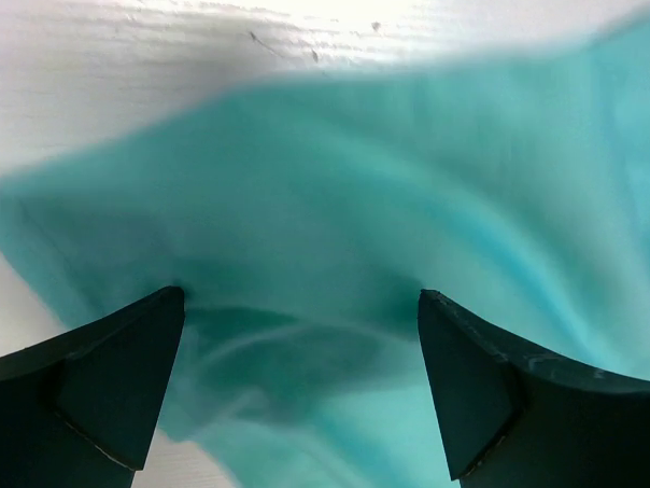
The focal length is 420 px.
<question>Camera distance of the rumpled sleeve cloth at pixel x=333, y=224?</question>
<answer>approx. 14.8 cm</answer>
<question>How far back from the lens is pixel x=104, y=440?</question>
<answer>approx. 9.4 cm</answer>
<question>Checking: how far is pixel x=494, y=476 from my camera right now?</question>
<answer>approx. 8.6 cm</answer>
<question>Camera-wise, pixel x=510, y=385 or pixel x=555, y=158, which is closer?</question>
<answer>pixel x=510, y=385</answer>
<question>Camera-to-pixel x=343, y=18 range?</question>
<answer>approx. 12.2 cm</answer>
<question>camera to pixel x=350, y=307 distance pls</question>
<answer>approx. 16.4 cm</answer>
